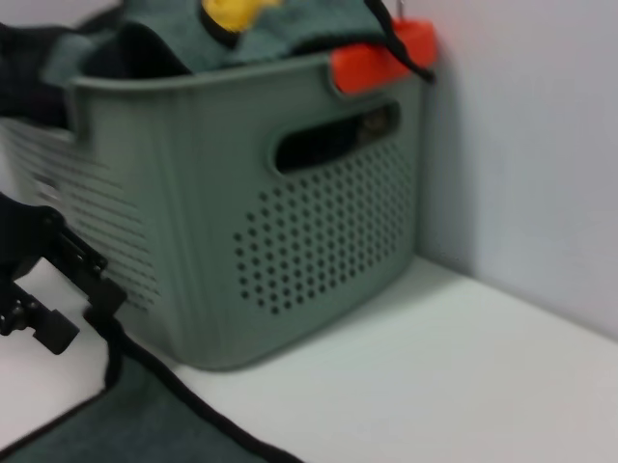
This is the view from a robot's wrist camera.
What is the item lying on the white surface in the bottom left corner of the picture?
Dark green cloth with black edging
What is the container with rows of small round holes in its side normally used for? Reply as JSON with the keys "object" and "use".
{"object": "plastic basket", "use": "storing and carrying household items such as laundry"}
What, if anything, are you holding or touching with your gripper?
Your jaws look open with nothing clearly held between them, though one fingertip is at or right next to the black edging of a dark cloth.
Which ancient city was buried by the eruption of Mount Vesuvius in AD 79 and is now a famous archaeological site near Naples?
The city was Pompeii.
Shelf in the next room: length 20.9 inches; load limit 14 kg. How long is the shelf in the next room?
20.9 inches
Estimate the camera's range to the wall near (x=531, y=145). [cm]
~42.2 centimetres
